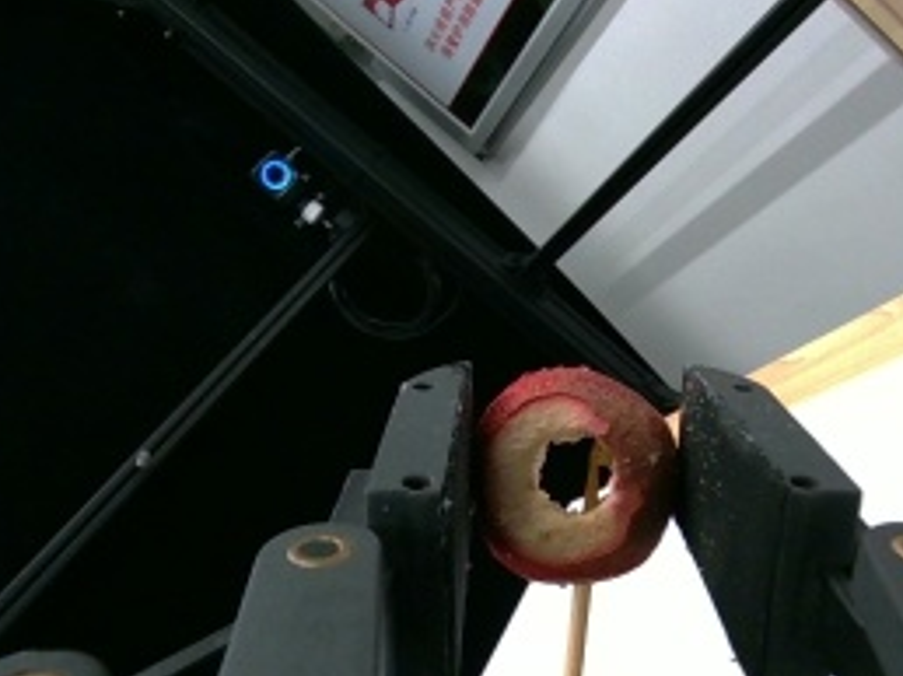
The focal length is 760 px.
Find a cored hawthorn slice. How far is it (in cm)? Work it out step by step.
Position in the image: (561, 404)
Endpoints: (577, 369), (577, 579)
Apparent size = 579 − 369 = 210 px
Physical size ≈ 3.0 cm
Distance = focal length × physical size ÷ apparent size = 760 × 3.0 ÷ 210 = 10.9 cm
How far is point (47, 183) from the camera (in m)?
1.29
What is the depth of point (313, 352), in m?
1.45
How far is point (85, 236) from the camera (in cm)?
130.1
